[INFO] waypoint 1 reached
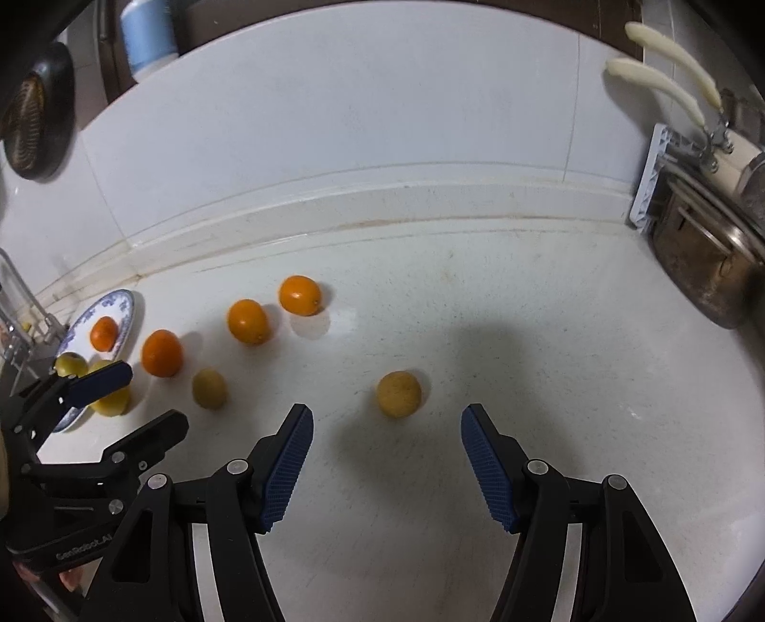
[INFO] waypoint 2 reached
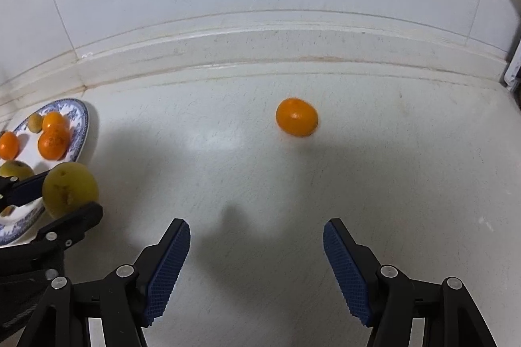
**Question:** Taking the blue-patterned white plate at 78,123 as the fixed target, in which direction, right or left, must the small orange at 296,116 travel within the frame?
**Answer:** left

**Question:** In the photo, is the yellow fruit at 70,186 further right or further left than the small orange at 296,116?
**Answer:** left

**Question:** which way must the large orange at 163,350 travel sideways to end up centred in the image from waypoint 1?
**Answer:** right

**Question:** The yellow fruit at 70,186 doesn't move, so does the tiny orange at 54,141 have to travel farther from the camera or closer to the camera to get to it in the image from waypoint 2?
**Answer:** closer

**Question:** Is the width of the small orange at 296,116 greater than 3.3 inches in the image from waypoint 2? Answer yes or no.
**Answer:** No

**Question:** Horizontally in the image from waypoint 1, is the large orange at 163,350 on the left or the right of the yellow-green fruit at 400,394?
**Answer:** left

